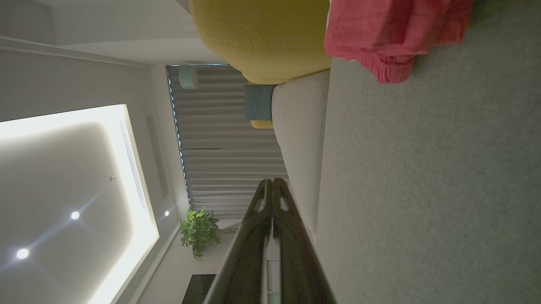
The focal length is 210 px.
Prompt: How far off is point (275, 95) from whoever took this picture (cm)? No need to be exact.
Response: Around 202 cm.

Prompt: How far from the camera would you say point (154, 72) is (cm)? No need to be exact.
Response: Approximately 345 cm.

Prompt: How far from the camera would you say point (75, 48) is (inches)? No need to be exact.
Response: The depth is 71 in.

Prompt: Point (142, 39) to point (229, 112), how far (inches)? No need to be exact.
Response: I get 84 in.

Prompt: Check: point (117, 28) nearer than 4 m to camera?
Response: Yes

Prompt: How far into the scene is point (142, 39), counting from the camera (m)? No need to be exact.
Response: Somewhere near 1.61 m.

